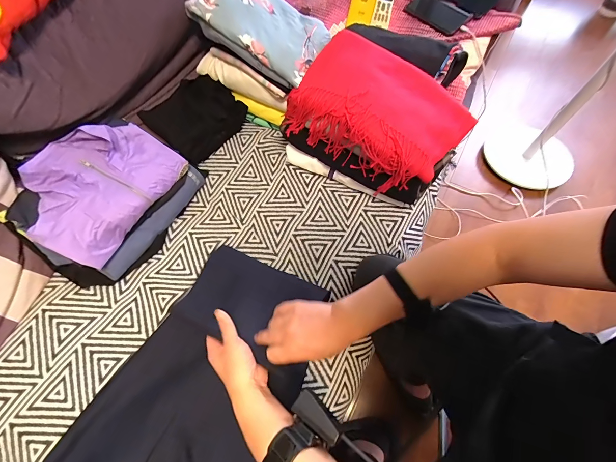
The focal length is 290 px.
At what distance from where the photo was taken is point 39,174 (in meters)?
0.526

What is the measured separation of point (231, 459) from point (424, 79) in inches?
30.86

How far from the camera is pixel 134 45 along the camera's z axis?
0.652 m

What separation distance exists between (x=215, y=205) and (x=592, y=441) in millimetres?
738

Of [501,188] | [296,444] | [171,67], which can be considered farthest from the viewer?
[501,188]

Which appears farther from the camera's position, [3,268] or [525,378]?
[3,268]

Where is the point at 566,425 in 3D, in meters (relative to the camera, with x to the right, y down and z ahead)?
(0.311, 0.234, 0.343)

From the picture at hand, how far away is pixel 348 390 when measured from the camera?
1.773 feet

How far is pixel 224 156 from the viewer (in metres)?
0.771

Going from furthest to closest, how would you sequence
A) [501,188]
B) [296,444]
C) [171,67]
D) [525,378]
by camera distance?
[501,188], [171,67], [525,378], [296,444]

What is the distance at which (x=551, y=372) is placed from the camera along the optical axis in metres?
0.383

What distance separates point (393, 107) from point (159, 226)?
22.20 inches

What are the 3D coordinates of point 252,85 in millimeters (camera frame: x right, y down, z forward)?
(-139, -363, 712)

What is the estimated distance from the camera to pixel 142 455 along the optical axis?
0.445m

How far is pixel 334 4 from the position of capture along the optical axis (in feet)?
2.648

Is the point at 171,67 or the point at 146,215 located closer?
the point at 146,215

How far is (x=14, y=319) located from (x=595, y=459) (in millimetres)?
913

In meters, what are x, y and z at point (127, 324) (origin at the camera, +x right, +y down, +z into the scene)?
(-0.355, 0.184, 0.559)

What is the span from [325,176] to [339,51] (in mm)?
280

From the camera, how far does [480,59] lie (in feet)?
2.360

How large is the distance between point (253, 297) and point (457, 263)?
0.359 metres

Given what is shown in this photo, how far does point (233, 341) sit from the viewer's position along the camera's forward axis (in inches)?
17.59

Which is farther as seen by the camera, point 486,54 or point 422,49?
point 486,54
